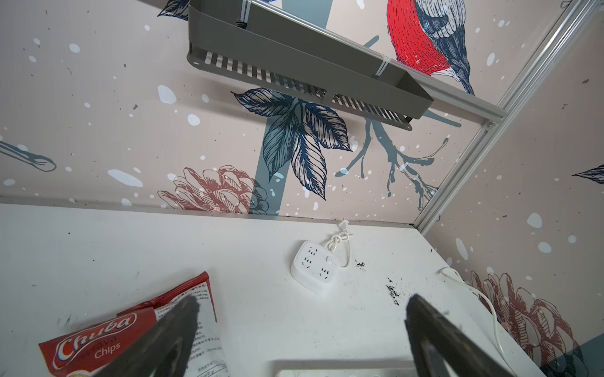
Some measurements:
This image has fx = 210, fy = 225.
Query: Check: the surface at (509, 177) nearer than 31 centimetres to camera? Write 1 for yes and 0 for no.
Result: 0
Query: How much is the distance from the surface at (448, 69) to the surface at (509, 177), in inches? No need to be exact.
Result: About 13 inches.
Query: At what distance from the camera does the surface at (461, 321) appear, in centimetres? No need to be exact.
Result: About 50 centimetres.
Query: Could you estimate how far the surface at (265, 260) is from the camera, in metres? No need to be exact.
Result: About 0.47 metres.
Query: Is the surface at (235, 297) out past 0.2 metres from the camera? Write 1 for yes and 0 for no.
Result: 1
